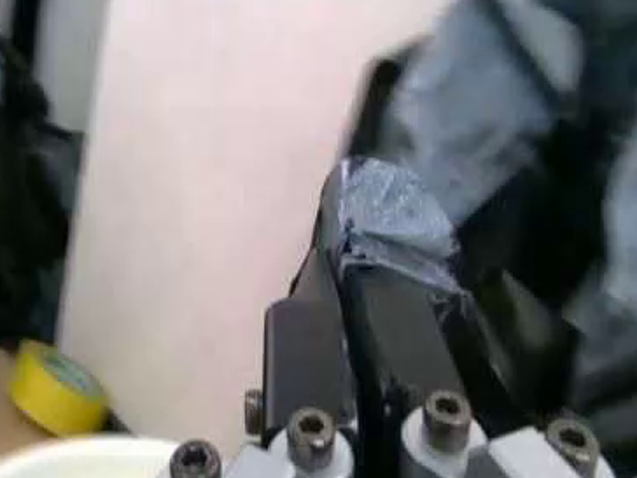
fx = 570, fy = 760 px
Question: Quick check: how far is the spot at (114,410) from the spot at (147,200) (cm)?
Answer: About 22.2 centimeters apart.

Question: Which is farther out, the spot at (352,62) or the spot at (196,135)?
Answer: The spot at (196,135) is the farther one.

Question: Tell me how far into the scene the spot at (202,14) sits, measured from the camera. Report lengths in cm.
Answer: Approximately 65.1 centimeters.

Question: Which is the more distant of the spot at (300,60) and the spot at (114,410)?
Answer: My answer is the spot at (114,410).

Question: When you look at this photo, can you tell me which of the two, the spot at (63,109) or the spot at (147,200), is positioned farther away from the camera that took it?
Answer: The spot at (63,109) is further.

